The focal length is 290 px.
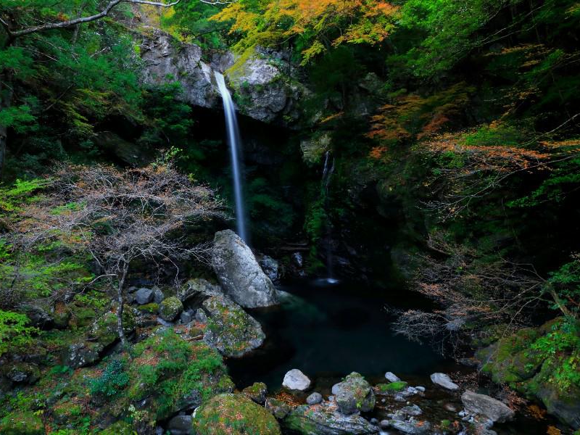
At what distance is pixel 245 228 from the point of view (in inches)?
620

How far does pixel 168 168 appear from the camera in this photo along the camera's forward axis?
907 cm

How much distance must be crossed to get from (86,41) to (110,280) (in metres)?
9.38

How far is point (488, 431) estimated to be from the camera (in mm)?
5302

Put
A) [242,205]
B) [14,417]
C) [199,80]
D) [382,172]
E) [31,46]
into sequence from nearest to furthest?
[14,417]
[31,46]
[382,172]
[199,80]
[242,205]

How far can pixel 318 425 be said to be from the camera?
540 cm

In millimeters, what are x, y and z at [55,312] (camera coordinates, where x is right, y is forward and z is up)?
(-5531, 6548, -2226)

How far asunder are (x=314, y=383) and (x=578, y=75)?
8345 mm

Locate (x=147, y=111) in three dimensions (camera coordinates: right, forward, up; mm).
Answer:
(-6232, 12248, 4630)

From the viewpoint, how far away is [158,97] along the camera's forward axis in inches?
489

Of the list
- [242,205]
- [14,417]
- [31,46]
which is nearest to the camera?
[14,417]

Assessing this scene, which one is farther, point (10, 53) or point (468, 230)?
point (468, 230)

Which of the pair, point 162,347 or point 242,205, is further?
point 242,205

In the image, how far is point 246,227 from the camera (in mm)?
15792

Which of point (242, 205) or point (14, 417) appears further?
point (242, 205)

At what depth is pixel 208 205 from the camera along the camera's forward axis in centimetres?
821

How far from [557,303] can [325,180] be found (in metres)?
9.70

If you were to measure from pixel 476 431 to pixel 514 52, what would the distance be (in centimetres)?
821

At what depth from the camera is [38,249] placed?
6391 millimetres

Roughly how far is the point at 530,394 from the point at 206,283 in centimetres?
922

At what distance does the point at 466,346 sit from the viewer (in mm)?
8128

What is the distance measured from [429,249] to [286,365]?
6056 mm

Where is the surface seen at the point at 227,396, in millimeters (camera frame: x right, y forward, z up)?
(-1157, 5183, -3268)
